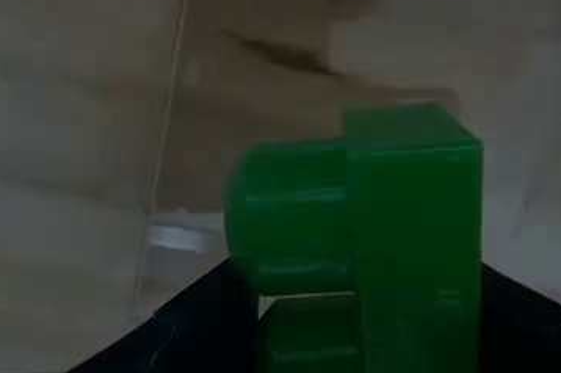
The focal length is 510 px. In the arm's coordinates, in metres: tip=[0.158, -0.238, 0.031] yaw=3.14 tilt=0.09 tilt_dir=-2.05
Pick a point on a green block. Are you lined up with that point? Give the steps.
Green block: at (353, 207)
Where the gripper would land: (349, 270)
Offset right in the image ≈ -0.004 m
Offset up in the image ≈ 0.023 m
Image right, in the arm's axes = (cos(yaw), sin(yaw)) = (cos(3.14), sin(3.14)) = (-1.000, 0.002)
Image up, in the arm's axes = (-sin(yaw), cos(yaw)) = (-0.002, -1.000)
Move = offset right × image right + offset up × image up = -0.004 × (-1.000, 0.002) + 0.023 × (-0.002, -1.000) = (0.004, -0.023) m
New position = tip + move = (0.158, -0.238) + (0.004, -0.023) = (0.162, -0.261) m
Distance to move = √(0.004² + (-0.023)²) = 0.023 m
Lined up (within 0.02 m)? 0.023 ≥ 0.02, so no
